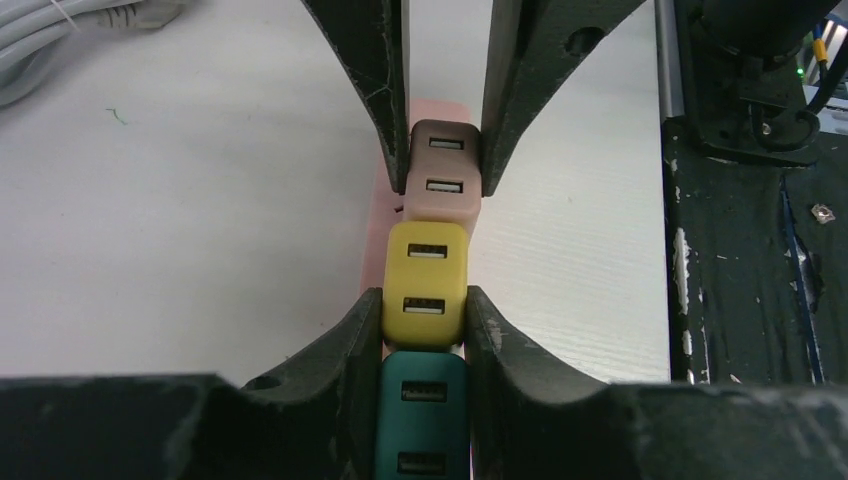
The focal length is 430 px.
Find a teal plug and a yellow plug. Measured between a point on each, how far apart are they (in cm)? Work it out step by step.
Teal plug: pixel (422, 420), depth: about 11.4 cm
Yellow plug: pixel (425, 284), depth: about 13.0 cm
Difference in the image plane: about 3.4 cm
Depth difference = 13.0 - 11.4 = 1.6 cm
Straight-line distance = sqrt(difference in the image plane^2 + depth difference^2) = sqrt(3.4^2 + 1.6^2) = 3.8 cm
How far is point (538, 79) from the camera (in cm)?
10.7
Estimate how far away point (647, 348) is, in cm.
20.2
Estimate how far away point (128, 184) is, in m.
0.222
